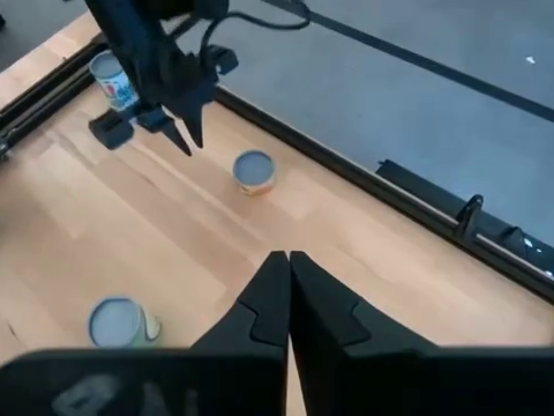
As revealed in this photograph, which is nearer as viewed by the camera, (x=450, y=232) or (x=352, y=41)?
(x=450, y=232)

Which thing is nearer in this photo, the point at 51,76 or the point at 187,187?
the point at 187,187

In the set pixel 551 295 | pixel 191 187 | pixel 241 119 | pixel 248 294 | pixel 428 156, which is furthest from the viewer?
pixel 428 156

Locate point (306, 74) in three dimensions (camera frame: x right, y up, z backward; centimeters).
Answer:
(14.1, 65.5, -184.8)

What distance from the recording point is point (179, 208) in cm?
58.0

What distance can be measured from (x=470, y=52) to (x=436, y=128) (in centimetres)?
51.4

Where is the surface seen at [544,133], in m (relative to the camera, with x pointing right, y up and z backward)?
(1.125, 0.315, -1.644)

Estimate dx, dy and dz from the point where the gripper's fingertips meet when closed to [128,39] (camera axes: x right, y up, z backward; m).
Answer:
(-0.147, 0.181, -0.242)

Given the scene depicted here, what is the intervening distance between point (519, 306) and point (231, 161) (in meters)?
0.453

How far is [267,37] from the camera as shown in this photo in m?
1.979

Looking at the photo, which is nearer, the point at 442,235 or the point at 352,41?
the point at 442,235

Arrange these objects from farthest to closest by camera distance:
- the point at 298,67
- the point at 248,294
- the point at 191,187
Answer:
the point at 298,67, the point at 191,187, the point at 248,294

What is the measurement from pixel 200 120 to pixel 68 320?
33.5 cm

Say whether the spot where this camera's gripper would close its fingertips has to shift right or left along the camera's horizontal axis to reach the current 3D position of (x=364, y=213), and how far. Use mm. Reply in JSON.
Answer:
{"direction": "right", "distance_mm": 125}

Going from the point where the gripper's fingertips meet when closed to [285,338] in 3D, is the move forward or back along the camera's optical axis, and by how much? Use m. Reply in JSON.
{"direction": "back", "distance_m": 0.048}

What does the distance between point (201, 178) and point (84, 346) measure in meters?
0.295

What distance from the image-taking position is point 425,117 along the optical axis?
5.588 feet

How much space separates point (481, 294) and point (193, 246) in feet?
1.308

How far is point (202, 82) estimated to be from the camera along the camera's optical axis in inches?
14.34

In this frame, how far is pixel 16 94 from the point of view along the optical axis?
2.317ft

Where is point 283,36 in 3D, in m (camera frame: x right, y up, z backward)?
(0.030, 0.908, -1.978)

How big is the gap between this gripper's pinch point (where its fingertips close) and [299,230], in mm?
448

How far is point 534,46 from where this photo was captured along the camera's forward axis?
1862 millimetres

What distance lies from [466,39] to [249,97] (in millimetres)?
1121

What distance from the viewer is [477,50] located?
1874 millimetres

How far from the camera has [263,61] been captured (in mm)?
1902

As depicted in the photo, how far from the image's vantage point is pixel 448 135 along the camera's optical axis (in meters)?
1.656
